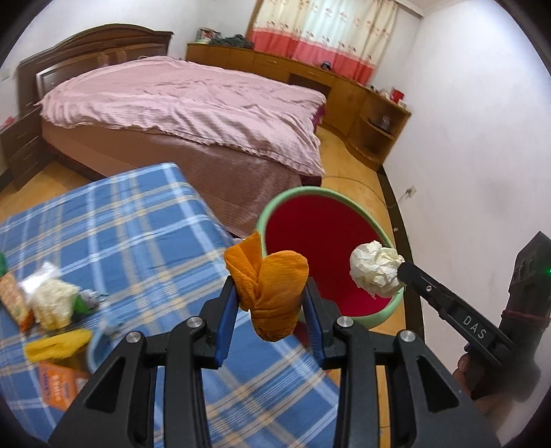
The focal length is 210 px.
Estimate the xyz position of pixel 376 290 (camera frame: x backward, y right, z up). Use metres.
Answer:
(-0.188, 0.104, -0.063)

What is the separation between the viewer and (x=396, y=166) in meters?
1.690

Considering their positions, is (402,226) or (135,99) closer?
(135,99)

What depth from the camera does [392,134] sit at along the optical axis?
73.65 inches

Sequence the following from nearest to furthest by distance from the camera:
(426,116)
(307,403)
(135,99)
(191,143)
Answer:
(307,403) < (191,143) < (135,99) < (426,116)

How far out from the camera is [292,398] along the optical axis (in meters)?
0.163

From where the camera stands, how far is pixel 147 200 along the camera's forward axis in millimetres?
285

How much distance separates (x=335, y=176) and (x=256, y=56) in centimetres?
210.2

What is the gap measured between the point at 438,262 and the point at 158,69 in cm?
262.5

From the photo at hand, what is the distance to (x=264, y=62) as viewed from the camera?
88.04 inches

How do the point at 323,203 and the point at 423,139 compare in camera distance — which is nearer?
the point at 323,203

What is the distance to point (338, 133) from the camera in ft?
8.292

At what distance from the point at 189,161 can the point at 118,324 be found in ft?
2.064

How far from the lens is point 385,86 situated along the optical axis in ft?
7.163

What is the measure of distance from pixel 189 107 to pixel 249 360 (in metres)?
0.875

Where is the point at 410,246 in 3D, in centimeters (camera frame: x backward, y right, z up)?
(-116.7, 89.6, -12.0)

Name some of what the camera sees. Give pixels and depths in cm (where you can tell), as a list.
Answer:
- white ball (375, 272): 18.7 cm
- yellow wrapper (58, 344)
- white wad (51, 299)
- crumpled orange paper wad (272, 289): 10.4 cm
- pink bed (193, 110): 68.5 cm
- orange carton (58, 386)

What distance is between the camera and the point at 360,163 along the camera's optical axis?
215.6 cm
